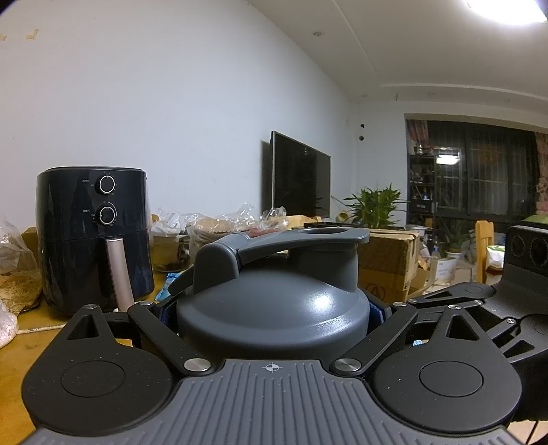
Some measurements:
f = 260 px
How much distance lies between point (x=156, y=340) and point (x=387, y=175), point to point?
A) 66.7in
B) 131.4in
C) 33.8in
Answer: B
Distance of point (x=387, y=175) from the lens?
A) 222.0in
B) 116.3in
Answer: B
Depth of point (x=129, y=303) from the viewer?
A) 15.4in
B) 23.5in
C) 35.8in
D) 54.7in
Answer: A
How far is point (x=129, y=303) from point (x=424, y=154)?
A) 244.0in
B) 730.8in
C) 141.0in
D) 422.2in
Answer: C
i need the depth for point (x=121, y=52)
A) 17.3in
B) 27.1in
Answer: B
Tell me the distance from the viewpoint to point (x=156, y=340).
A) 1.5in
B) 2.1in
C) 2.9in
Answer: C
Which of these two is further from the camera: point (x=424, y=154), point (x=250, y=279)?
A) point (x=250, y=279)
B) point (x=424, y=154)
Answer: B
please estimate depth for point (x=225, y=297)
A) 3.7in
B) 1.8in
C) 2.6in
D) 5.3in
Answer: A
